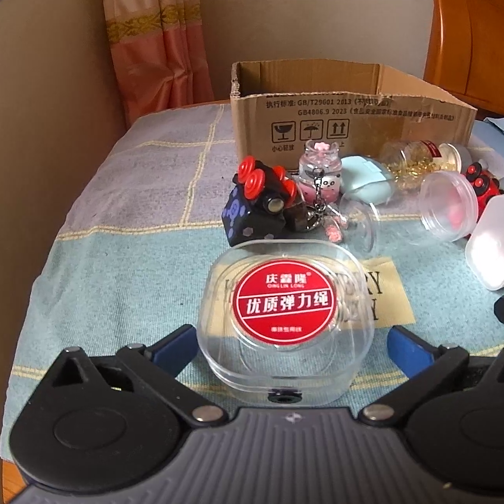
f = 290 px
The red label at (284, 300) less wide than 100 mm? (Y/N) Y
